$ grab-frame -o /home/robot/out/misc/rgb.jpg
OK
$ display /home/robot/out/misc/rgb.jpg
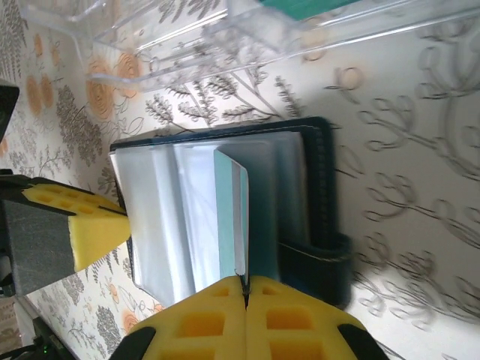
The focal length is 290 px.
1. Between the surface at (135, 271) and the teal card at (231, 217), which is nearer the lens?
the teal card at (231, 217)
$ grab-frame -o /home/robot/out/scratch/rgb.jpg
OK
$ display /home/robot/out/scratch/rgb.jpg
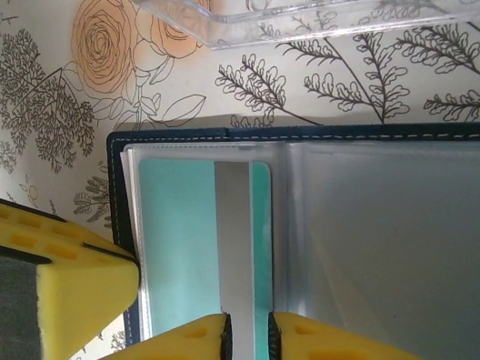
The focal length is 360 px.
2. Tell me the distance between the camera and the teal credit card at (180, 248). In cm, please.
~11.9 cm
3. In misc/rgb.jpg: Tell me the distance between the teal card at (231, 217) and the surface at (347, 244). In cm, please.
~4.3 cm
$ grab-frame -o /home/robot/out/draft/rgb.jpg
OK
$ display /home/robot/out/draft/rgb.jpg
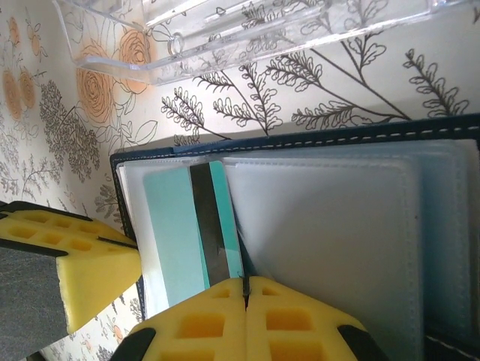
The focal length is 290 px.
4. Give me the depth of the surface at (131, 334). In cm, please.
~6.1 cm
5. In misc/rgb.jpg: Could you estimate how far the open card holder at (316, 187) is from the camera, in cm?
~10.0 cm
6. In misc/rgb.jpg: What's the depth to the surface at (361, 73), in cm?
~9.0 cm
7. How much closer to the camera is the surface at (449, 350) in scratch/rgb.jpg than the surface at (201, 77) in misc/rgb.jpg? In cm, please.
5.2 cm
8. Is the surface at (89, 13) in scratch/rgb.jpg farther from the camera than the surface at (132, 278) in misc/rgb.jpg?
no
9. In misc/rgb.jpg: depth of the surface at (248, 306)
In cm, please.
~7.1 cm
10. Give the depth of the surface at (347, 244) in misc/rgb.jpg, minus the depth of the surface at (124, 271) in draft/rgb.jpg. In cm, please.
-3.8 cm
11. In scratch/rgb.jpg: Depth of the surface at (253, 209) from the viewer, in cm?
~9.9 cm
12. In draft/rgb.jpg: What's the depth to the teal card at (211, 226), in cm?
~9.9 cm
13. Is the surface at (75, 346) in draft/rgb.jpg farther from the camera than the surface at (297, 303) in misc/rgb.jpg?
yes
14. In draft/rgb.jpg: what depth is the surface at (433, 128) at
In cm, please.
~6.2 cm
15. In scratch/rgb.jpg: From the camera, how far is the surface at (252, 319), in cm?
~10.4 cm
